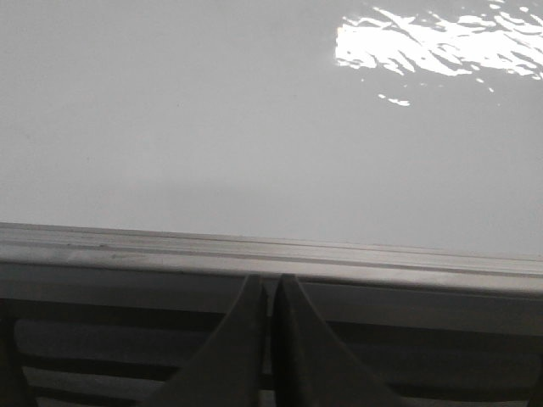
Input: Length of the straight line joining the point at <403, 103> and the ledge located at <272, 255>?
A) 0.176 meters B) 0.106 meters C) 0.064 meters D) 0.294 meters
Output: B
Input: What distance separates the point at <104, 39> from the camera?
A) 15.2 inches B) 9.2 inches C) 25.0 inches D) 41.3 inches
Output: B
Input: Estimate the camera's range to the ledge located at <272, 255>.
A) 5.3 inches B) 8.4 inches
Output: B
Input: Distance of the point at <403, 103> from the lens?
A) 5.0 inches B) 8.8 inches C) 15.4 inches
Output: B
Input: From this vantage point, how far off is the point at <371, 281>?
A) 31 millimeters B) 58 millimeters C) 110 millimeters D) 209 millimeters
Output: D
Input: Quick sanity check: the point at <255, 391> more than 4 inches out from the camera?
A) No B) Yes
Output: A
